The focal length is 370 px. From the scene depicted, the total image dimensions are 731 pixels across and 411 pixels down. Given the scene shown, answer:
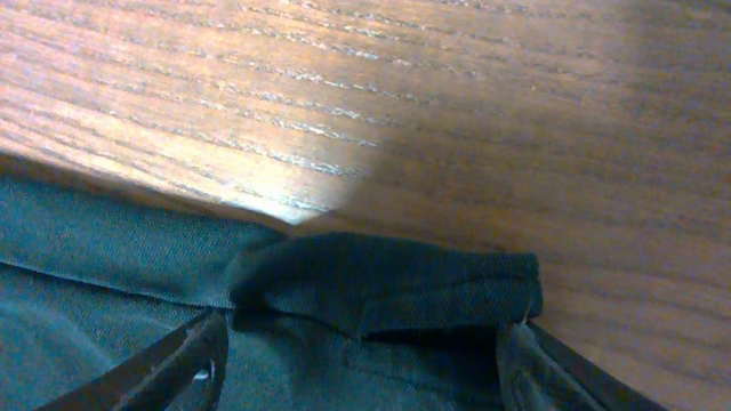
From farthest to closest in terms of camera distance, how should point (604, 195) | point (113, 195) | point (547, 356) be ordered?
point (113, 195)
point (604, 195)
point (547, 356)

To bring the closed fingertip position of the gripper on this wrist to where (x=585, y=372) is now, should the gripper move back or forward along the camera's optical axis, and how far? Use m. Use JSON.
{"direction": "back", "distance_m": 0.031}

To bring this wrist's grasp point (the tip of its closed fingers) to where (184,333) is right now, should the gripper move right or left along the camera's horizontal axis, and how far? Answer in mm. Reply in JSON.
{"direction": "left", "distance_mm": 37}

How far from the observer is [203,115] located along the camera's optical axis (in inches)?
4.36

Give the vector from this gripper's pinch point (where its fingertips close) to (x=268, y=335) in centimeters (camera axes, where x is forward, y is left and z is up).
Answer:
(0.7, 2.5, -0.1)

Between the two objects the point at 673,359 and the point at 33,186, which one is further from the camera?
the point at 33,186

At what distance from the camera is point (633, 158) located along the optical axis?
0.089 m

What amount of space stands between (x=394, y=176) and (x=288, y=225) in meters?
0.034

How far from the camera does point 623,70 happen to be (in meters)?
0.088

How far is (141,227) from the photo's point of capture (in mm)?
110

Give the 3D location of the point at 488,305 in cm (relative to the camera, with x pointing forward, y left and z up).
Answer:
(8.9, -3.0, -2.4)

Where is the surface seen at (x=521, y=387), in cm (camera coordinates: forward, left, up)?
(8.1, -3.5, -4.0)

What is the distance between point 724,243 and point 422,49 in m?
0.087

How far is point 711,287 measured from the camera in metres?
0.088

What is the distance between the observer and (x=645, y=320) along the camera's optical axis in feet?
0.301

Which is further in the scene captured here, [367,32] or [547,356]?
[367,32]

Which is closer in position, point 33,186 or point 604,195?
point 604,195

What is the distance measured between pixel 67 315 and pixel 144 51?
0.281 feet

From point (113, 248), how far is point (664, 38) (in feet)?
0.513

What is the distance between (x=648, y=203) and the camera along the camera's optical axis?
9.0 centimetres

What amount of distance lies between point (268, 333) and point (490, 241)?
0.065 m

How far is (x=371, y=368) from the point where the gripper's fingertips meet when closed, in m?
0.008

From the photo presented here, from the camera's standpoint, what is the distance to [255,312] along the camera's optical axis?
0.103 m

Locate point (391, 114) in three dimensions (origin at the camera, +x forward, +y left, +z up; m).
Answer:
(0.100, -0.008, 0.024)

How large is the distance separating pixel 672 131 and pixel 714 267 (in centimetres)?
3.4

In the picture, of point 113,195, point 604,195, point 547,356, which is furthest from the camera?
point 113,195

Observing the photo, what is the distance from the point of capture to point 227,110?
10.9 cm
